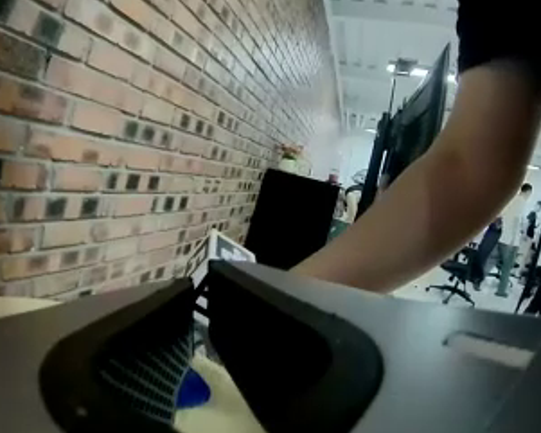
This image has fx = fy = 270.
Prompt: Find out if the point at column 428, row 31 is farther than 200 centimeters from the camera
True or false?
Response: true

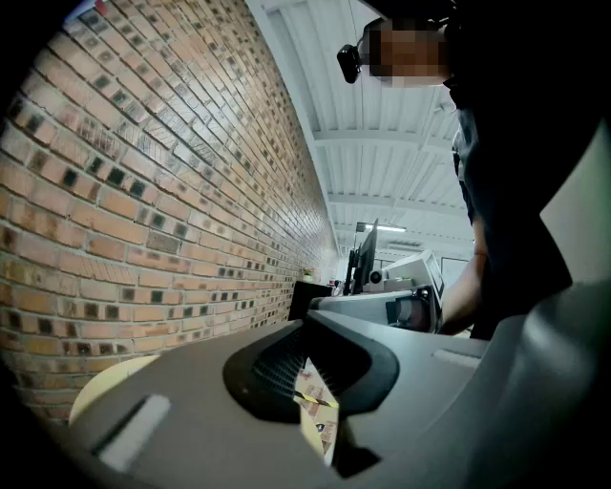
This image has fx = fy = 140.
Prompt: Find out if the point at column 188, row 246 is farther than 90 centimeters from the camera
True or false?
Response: false

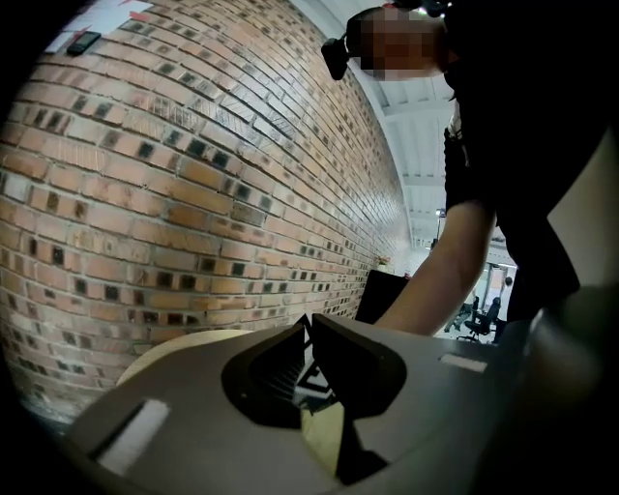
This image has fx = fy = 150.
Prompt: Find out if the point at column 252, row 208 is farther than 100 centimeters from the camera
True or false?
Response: false

